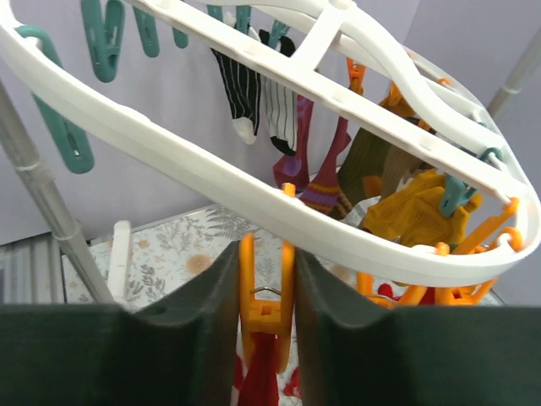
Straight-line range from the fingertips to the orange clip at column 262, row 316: 35 mm.
